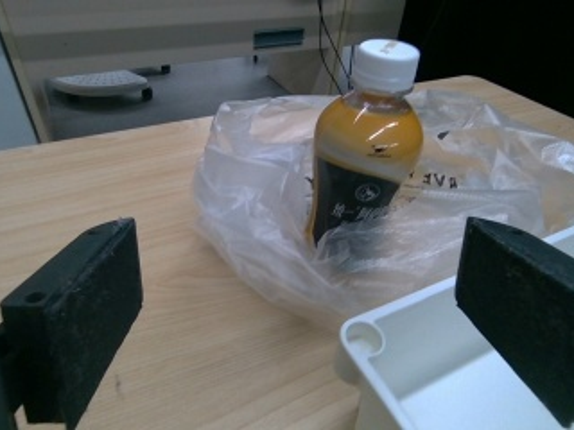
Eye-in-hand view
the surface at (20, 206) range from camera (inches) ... 12.7
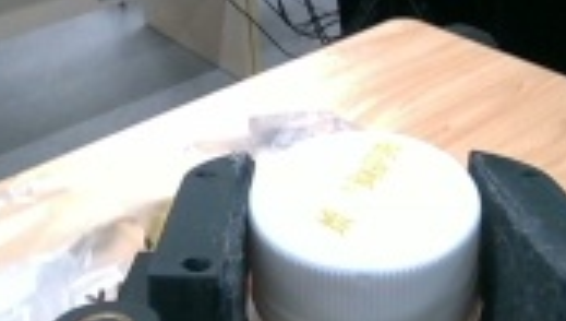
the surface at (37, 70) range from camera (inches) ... 81.5
